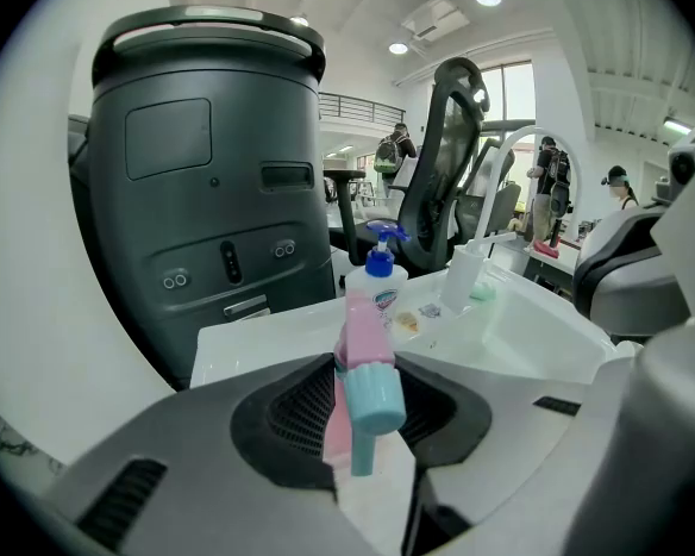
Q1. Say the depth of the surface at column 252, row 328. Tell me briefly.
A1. The range from the camera to the surface at column 252, row 328 is 24.1 cm.

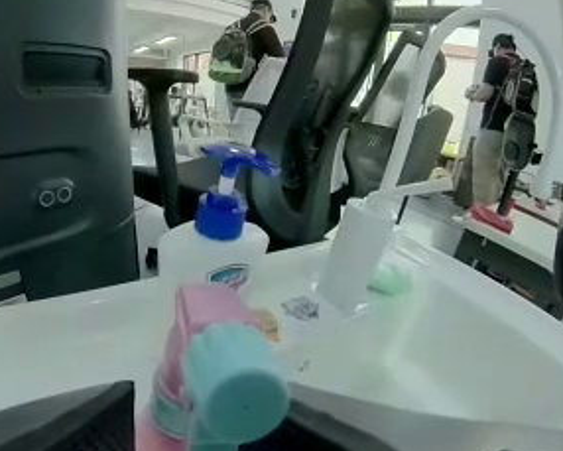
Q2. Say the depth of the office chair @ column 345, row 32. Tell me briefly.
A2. The range from the camera to the office chair @ column 345, row 32 is 57.2 cm.

